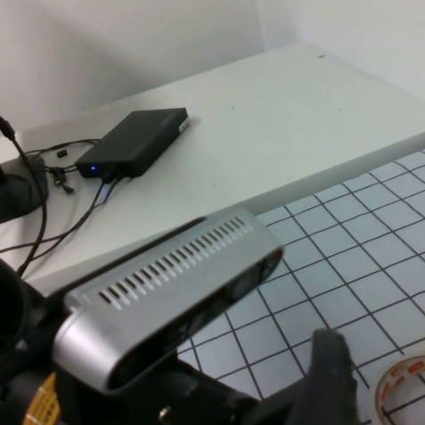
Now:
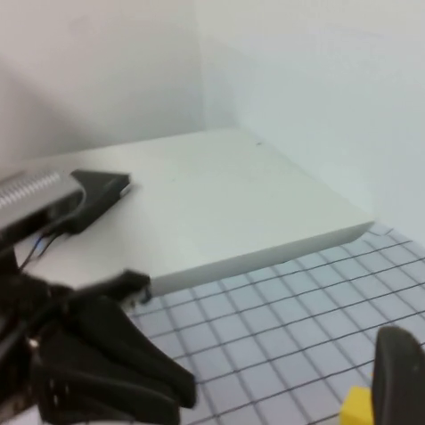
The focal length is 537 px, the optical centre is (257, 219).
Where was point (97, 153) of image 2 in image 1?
[152, 93]
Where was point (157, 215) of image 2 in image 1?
[218, 146]
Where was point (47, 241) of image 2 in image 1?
[109, 186]
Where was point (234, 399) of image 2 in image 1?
[310, 328]
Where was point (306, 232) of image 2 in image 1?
[380, 142]
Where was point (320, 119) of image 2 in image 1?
[385, 11]
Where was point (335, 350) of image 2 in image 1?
[422, 265]
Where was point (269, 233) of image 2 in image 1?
[338, 149]
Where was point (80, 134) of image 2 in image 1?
[138, 78]
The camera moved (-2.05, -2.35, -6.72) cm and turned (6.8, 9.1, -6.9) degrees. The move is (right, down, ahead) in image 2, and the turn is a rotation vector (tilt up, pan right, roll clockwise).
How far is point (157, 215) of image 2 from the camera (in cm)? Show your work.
In image 1: (218, 146)
Lens distortion: small
Without the rotation = (218, 146) rotated by (-6.8, -9.1, 6.9) degrees = (137, 200)
Parallax in x = 137 - 157 = -20 px
Pixels from centre = 137 - 257 = -120 px
Depth = (focal length * move right - pixels from centre * move ahead) / parallax = (537 * (-2.05) - (-120) * (-6.72)) / (-20) = (-1100.85 - 806.4) / (-20) = -1907.25 / (-20) = 95.4 cm
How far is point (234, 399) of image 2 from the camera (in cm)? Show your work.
In image 1: (310, 328)
Lens distortion: small
Without the rotation = (310, 328) rotated by (-6.8, -9.1, 6.9) degrees = (207, 397)
Parallax in x = 207 - 234 = -27 px
Pixels from centre = 207 - 257 = -50 px
Depth = (focal length * move right - pixels from centre * move ahead) / parallax = (537 * (-2.05) - (-50) * (-6.72)) / (-27) = (-1100.85 - 336) / (-27) = -1436.85 / (-27) = 53.2 cm
